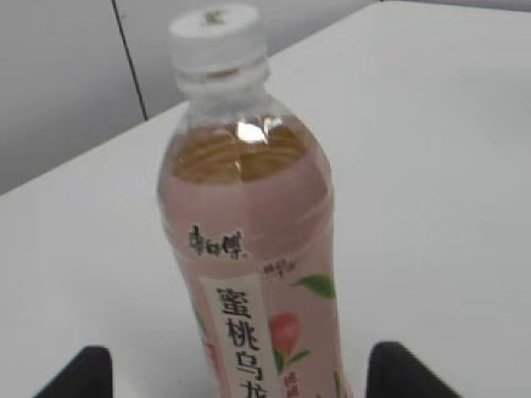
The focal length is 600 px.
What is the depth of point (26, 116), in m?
0.640
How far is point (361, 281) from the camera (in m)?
0.376
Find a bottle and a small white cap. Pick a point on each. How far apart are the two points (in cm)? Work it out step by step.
Bottle: pixel (245, 194), depth ~ 18.6 cm
Small white cap: pixel (221, 37), depth ~ 17.9 cm
Offset across the image ~ 4.7 cm
Depth offset = 18.6 - 17.9 = 0.7 cm
Total distance = sqrt(offset across the image**2 + depth offset**2) = sqrt(4.7**2 + 0.7**2) = 4.8 cm
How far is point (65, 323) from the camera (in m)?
0.395
